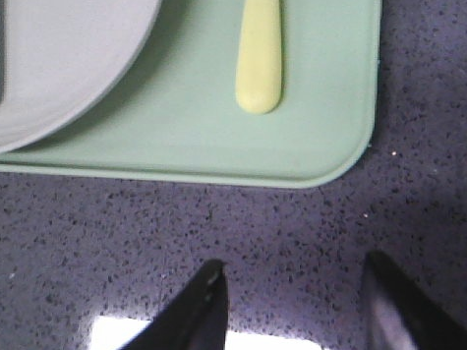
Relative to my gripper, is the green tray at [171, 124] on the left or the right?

Left, as far as I can tell.

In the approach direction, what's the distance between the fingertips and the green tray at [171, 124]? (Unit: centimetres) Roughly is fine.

Around 13 centimetres forward.

